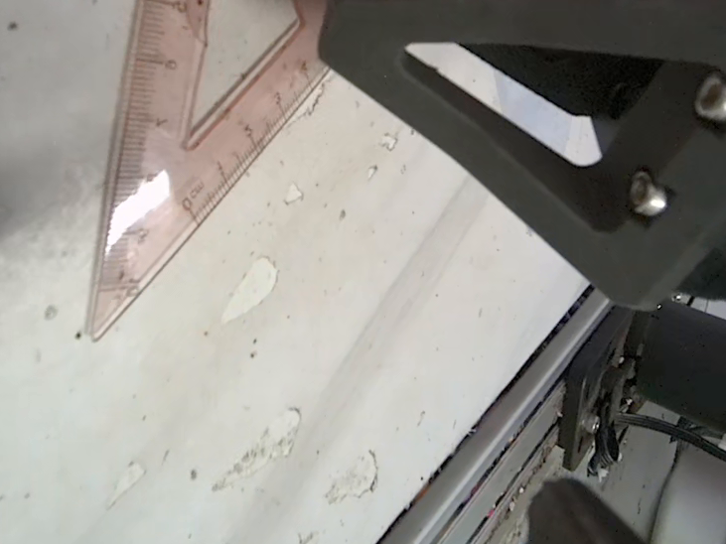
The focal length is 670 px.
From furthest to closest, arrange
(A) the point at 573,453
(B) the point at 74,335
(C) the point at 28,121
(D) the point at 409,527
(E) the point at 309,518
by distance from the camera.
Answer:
(A) the point at 573,453 → (D) the point at 409,527 → (E) the point at 309,518 → (B) the point at 74,335 → (C) the point at 28,121

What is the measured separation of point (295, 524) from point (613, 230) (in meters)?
0.128

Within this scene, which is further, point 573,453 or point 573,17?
point 573,453

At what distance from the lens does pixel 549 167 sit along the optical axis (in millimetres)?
134

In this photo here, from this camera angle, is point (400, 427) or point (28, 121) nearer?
point (28, 121)

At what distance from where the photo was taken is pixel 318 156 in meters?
0.162

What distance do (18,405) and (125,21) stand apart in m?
0.066

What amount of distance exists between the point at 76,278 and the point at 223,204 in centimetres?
3.6

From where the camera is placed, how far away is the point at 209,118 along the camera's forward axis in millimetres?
129

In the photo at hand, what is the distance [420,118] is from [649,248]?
45 mm

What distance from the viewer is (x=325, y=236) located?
6.92 inches

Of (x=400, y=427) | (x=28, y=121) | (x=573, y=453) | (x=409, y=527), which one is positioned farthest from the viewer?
(x=573, y=453)

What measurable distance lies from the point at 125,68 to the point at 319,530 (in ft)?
0.516

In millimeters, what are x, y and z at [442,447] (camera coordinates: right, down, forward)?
(28, 61, 286)

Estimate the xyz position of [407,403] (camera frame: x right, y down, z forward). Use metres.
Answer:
(0.013, 0.040, 0.248)

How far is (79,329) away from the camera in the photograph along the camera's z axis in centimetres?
12.1

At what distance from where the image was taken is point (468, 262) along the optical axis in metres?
0.255

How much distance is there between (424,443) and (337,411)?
0.071 meters

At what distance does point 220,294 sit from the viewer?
0.150m

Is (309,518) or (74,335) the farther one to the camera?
(309,518)

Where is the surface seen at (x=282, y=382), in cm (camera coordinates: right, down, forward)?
(-2.2, 2.6, 18.1)

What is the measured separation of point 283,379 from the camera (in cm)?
18.1

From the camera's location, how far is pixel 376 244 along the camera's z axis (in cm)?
19.8
